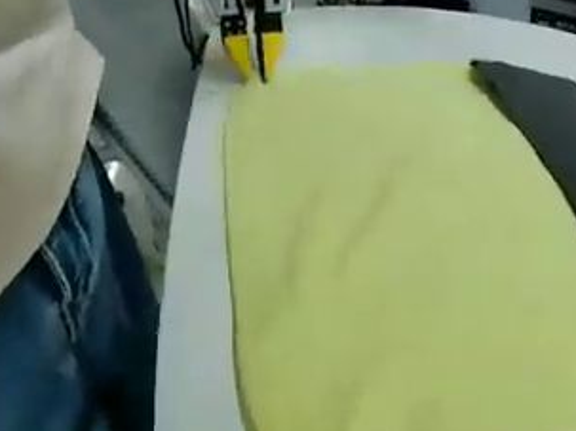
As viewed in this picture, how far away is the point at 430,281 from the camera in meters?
0.167

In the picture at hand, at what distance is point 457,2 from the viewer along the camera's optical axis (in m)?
2.370

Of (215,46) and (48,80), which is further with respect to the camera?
(215,46)

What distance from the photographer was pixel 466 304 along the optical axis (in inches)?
6.12

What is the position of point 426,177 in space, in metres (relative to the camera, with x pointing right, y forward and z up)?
(0.081, 0.228, 0.024)

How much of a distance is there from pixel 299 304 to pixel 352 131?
0.497 feet

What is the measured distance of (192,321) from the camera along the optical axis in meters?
0.161

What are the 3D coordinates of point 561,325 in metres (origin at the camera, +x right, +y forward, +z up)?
(0.120, 0.142, -0.043)

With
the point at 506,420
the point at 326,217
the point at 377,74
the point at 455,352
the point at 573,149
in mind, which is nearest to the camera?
the point at 506,420

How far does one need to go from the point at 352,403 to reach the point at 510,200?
156mm

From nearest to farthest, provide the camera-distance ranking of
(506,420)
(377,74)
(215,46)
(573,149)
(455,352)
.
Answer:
(506,420) < (455,352) < (573,149) < (377,74) < (215,46)

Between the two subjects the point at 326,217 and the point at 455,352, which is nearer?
the point at 455,352

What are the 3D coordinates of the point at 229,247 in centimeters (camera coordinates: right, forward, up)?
(-2.8, 19.3, -1.5)

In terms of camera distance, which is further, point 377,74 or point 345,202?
point 377,74

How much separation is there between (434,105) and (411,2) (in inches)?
123.86

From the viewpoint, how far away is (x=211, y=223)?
21.0 centimetres

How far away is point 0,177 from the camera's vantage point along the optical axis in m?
0.094

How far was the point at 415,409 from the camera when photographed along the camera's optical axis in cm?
12.2

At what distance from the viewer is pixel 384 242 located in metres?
0.188

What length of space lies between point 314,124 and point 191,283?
15.8 centimetres

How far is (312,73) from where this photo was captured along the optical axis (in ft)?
1.213

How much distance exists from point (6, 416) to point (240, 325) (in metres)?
0.097

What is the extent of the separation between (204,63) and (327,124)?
224 mm
